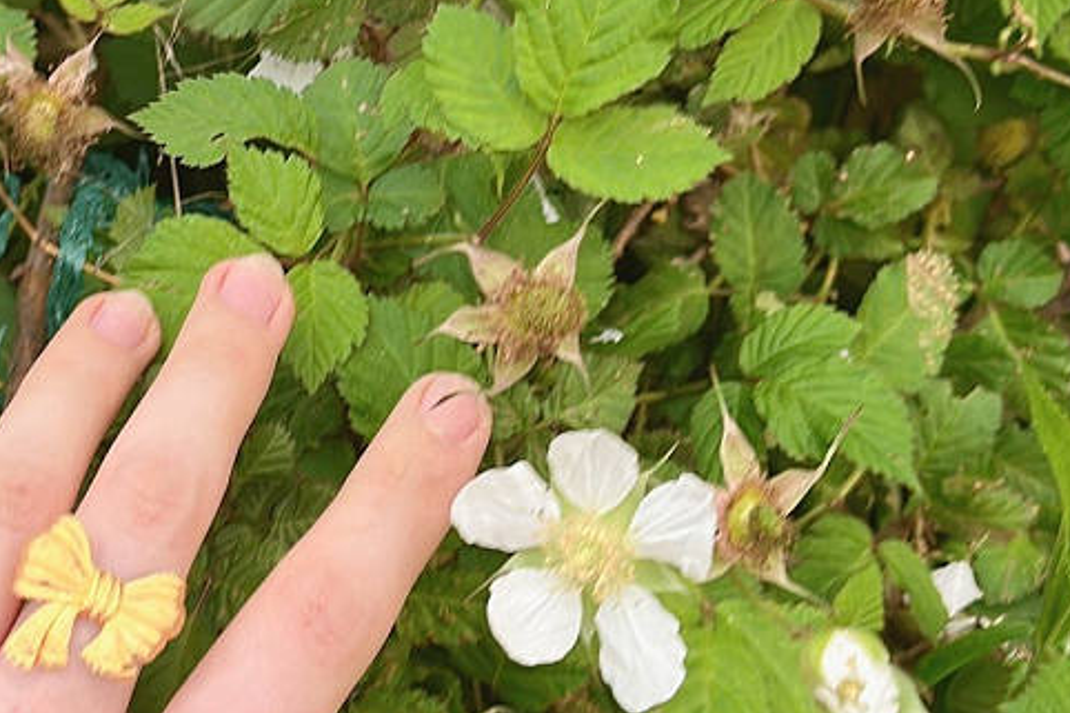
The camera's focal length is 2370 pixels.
Input: Let's figure out how wide the bow-shaped ring at (92, 603) is. In cm, please. Number only.
Output: 2.1
Input: What's the camera depth reading for the bow-shaped ring at (92, 603) (cm)? Number only.
Output: 29.7
